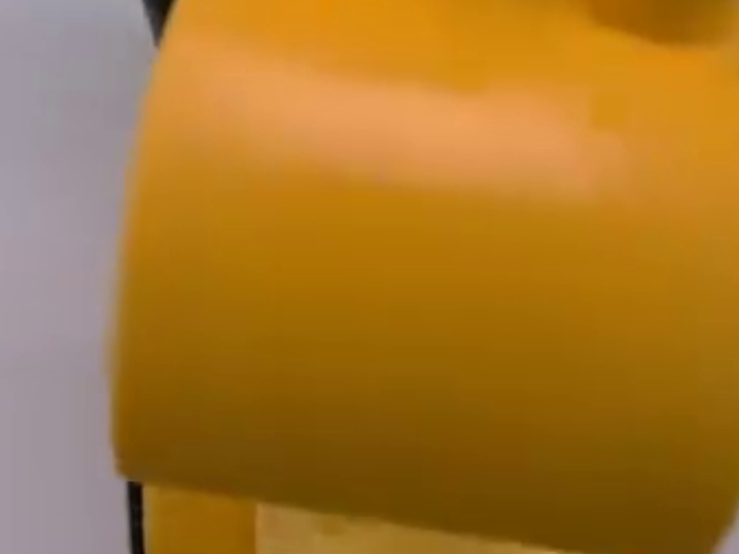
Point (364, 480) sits 0.042 m from the camera.
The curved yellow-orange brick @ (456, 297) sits 0.039 m from the camera.
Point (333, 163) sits 0.039 m from the camera.
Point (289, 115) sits 0.039 m from the camera.
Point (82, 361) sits 0.131 m from the camera.
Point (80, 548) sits 0.111 m from the camera.
